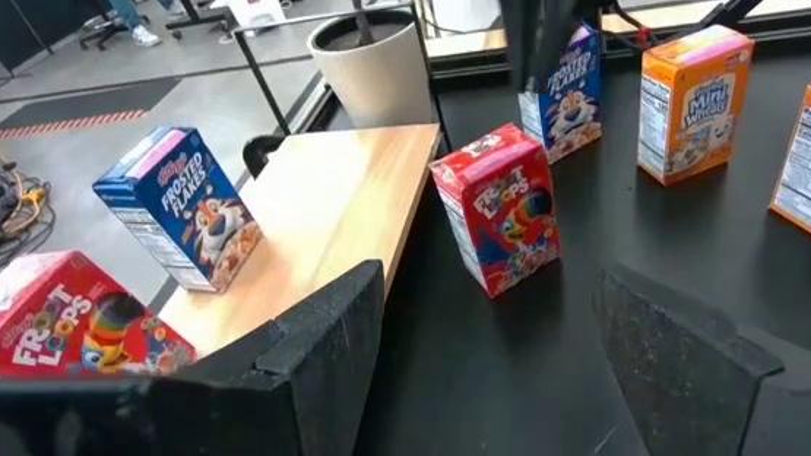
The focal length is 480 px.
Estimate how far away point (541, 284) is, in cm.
38.8
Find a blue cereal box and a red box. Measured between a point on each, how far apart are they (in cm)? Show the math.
Blue cereal box: pixel (168, 193), depth ~ 35.0 cm
Red box: pixel (493, 180), depth ~ 32.5 cm
Difference in the image plane ~ 23.9 cm
Depth difference = 35.0 - 32.5 = 2.5 cm
Distance = sqrt(difference in the image plane**2 + depth difference**2) = sqrt(23.9**2 + 2.5**2) = 24.0 cm
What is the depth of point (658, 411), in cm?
7.9
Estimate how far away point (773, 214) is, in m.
0.387
